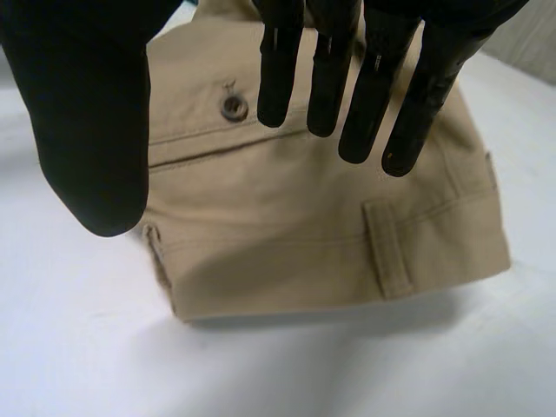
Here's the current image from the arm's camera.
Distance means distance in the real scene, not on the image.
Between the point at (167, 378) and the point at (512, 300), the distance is 22.5 cm.
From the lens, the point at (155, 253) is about 21.1 cm away.
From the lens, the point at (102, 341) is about 17.2 cm away.
